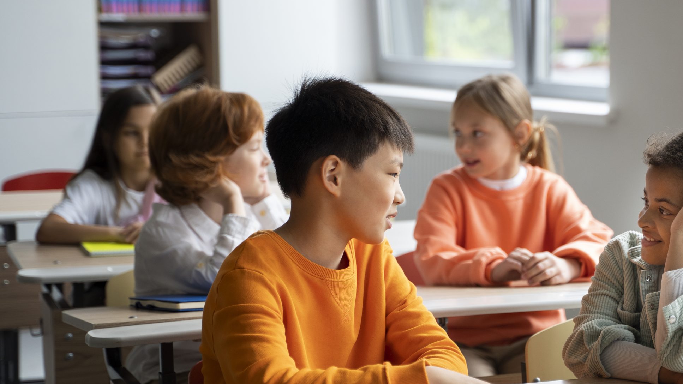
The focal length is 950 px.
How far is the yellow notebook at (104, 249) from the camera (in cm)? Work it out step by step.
Edges: (82, 248), (134, 248)
Physical size ≈ 15.6 cm
Size in pixels = 134 − 82 = 52 px
Depth = focal length × physical size / size in pixels = 950 × 15.6 / 52 = 285.0 cm
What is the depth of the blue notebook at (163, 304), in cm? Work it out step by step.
Edges: (130, 303), (204, 303)
Physical size ≈ 16.7 cm
Size in pixels = 204 − 130 = 74 px
Depth = focal length × physical size / size in pixels = 950 × 16.7 / 74 = 214.4 cm
